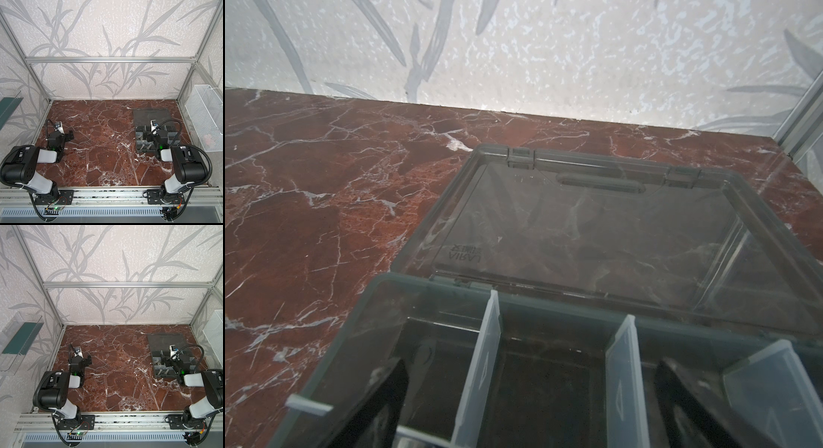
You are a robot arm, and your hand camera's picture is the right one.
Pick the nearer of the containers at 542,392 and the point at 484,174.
The containers at 542,392.
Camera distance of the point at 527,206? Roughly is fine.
26 centimeters.
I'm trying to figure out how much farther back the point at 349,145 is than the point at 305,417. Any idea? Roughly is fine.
22 centimeters.
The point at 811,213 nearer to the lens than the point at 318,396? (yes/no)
No.
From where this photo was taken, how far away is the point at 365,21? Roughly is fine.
39 centimeters.
